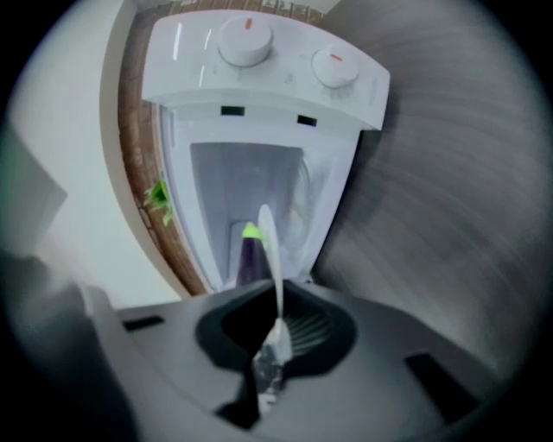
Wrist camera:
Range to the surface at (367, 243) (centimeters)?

about 14.0 cm

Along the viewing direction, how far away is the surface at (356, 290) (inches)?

about 6.1 in

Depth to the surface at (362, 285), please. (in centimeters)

about 14.5 cm

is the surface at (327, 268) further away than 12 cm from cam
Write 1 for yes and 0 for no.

1

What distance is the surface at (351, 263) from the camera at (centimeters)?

about 16.6 cm

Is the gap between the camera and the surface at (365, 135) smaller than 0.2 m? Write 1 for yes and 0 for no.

1

